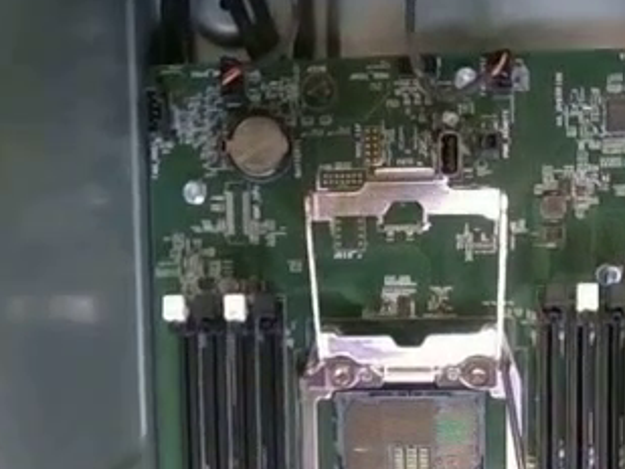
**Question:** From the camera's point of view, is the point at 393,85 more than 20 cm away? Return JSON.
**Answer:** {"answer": true}

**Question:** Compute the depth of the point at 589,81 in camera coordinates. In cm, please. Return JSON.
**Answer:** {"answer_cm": 26.8}

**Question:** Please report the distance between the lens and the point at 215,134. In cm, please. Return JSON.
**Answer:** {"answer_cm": 28.6}

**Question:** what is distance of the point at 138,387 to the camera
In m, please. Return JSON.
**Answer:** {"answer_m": 0.274}

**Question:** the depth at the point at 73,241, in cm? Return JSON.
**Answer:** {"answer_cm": 23.2}

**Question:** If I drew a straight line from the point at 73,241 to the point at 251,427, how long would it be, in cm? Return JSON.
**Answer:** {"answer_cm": 9.1}

